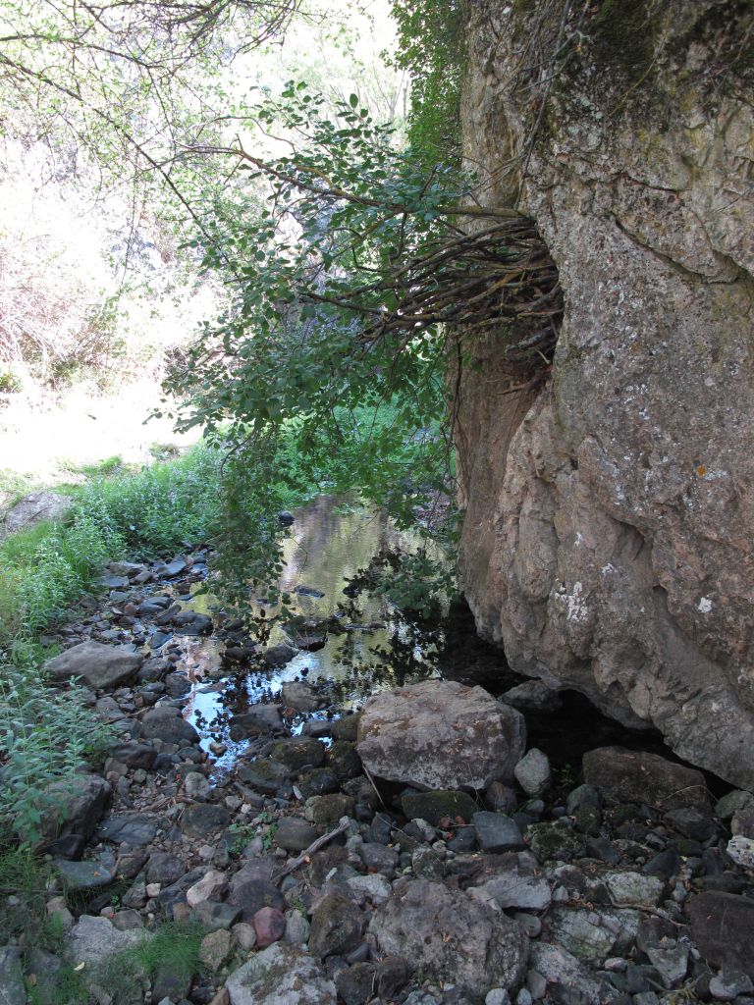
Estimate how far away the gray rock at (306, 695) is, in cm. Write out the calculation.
Edges: (280, 691), (327, 704)
True size ≈ 34.4 cm
Size in pixels = √((327 - 280)² + (704 - 691)²) = 49 px
Focal length ≈ 770 px
Depth = focal length × true size / size in pixels = 770 × 34.4 / 49 = 540.6 cm
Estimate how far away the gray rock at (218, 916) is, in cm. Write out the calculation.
Edges: (191, 911), (239, 918)
True size ≈ 20.6 cm
Size in pixels = √((239 - 191)² + (918 - 911)²) = 49 px
Depth = focal length × true size / size in pixels = 770 × 20.6 / 49 = 323.7 cm
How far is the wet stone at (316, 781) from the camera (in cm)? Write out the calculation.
Edges: (296, 787), (338, 778)
True size ≈ 24.2 cm
Size in pixels = √((338 - 296)² + (787 - 778)²) = 43 px
Depth = focal length × true size / size in pixels = 770 × 24.2 / 43 = 433.3 cm
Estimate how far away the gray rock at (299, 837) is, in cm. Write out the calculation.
Edges: (273, 834), (318, 834)
True size ≈ 22.9 cm
Size in pixels = 318 - 273 = 45 px
Depth = focal length × true size / size in pixels = 770 × 22.9 / 45 = 391.8 cm
